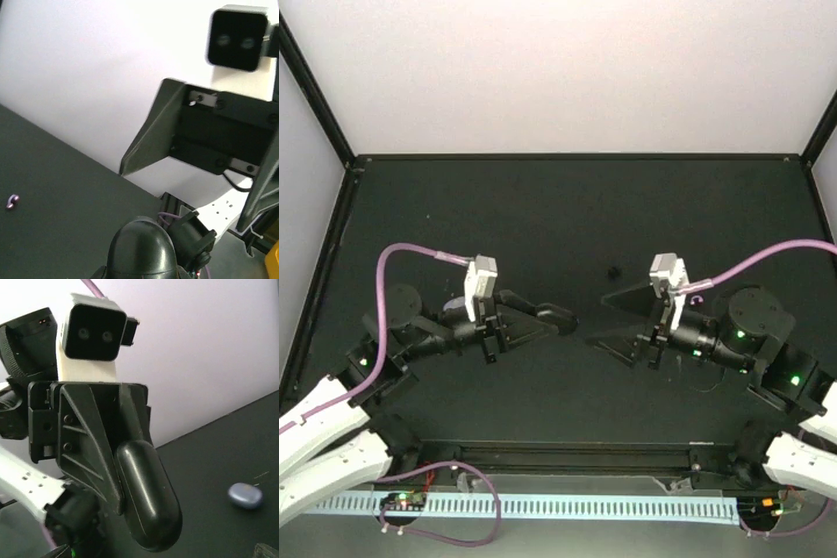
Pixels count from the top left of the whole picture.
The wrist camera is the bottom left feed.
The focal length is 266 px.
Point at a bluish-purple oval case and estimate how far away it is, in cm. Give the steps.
Position in the image: (245, 495)
Endpoints: (241, 507), (249, 484)
Size in the image = sqrt((249 - 241)^2 + (507 - 484)^2) = 24 px
Actual size ≈ 4.6 cm
Distance = focal length * actual size / size in the image = 266 * 4.6 / 24 = 51.0 cm
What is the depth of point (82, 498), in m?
0.462
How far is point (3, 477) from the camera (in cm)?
44.5
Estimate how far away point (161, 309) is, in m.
0.708
